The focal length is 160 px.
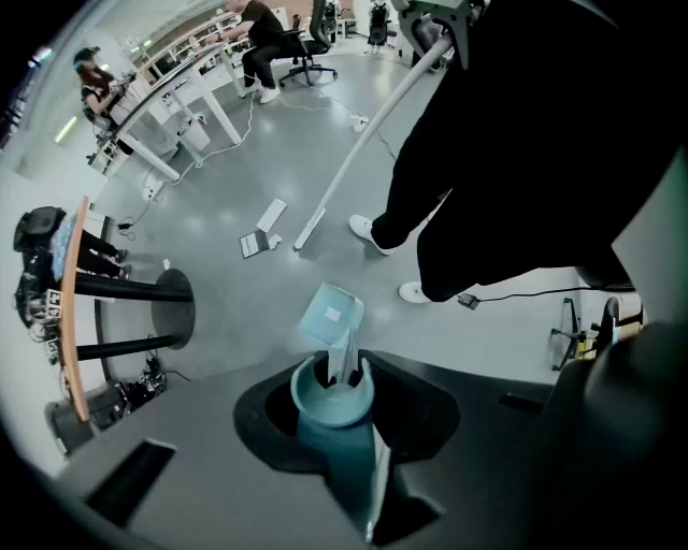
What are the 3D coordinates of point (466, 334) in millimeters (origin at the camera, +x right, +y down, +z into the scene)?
(743, 372, 819)

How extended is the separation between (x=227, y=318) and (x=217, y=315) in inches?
3.18

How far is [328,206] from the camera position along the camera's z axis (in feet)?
3.05

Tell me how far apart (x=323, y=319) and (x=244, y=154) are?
139.6cm

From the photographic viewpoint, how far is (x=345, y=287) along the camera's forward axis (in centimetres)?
86.8

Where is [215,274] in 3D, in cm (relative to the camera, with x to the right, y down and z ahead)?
(-82.6, 0.4, 88.5)

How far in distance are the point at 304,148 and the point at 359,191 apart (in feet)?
1.83

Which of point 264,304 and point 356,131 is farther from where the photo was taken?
point 356,131

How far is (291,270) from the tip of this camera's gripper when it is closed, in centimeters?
83.1

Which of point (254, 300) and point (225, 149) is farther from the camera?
point (225, 149)

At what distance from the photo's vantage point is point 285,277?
0.88 m

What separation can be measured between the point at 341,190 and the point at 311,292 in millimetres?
646

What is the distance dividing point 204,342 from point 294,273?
789mm

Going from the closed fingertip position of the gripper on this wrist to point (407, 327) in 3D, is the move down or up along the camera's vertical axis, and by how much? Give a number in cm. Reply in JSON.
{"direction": "down", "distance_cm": 24.1}

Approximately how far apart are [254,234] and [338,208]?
0.54 meters

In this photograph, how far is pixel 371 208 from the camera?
924mm

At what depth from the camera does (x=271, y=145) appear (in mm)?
1006

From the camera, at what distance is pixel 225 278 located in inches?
34.68

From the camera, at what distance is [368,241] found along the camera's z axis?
89.9 cm

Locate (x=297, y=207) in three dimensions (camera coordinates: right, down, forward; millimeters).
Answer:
(-285, -404, 930)

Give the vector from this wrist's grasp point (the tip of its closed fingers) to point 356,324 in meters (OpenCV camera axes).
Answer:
(0.057, 0.216, 0.716)

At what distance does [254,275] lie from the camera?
881mm

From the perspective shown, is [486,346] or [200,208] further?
[200,208]

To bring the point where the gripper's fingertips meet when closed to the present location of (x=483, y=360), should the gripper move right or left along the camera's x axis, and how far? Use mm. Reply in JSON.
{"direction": "right", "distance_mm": 899}

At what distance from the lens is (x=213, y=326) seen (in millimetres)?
845
